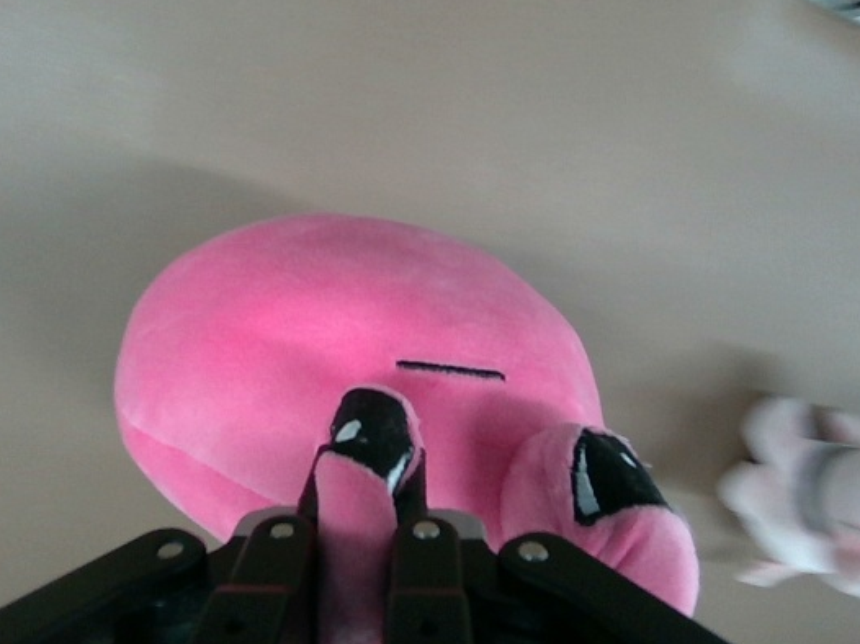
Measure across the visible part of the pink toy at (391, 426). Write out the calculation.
Real span ≈ 14.2 cm
Endpoints: (134, 456), (598, 403)
Apparent span = √((598 − 134)² + (456 − 403)²) = 467 px
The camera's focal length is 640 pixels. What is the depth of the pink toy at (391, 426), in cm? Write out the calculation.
Depth = focal length × real span / apparent span = 640 × 14.2 / 467 = 19.5 cm
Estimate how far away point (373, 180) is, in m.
0.394
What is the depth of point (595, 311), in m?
0.441
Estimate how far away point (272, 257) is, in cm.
20.2
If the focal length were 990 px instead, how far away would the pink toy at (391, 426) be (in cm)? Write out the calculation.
Depth = focal length × real span / apparent span = 990 × 14.2 / 467 = 30.1 cm
